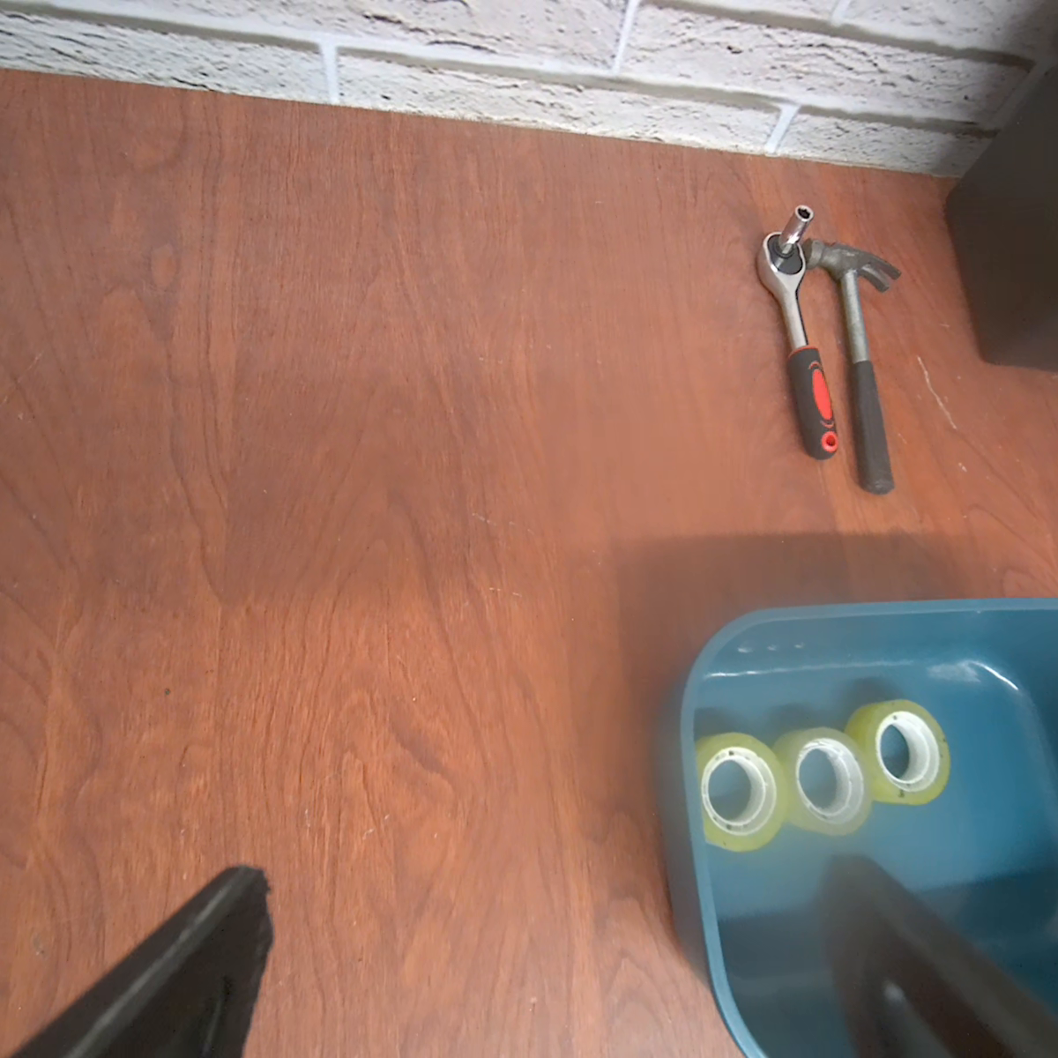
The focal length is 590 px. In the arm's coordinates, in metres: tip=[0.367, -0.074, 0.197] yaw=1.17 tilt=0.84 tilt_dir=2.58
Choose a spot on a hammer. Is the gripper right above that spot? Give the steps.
Hammer: at (849, 262)
Spot straight below the gripper: (479, 811)
Error right in the picture ≈ 0.231 m
Error up in the picture ≈ 0.317 m
Picture right, in the arm's axes = (cos(yaw), sin(yaw)) = (cos(1.17), sin(1.17)) = (0.390, 0.921)
Picture up, in the arm's axes = (-sin(yaw), cos(yaw)) = (-0.921, 0.390)
Move = error right × picture right + error up × picture up = 0.231 × (0.390, 0.921) + 0.317 × (-0.921, 0.390) = (-0.202, 0.336) m
Target = tip + move = (0.367, -0.074) + (-0.202, 0.336) = (0.165, 0.262) m
Distance to move = √((-0.202)² + 0.336²) = 0.392 m
Lined up (within 0.02 m)? 0.392 ≥ 0.02, so no
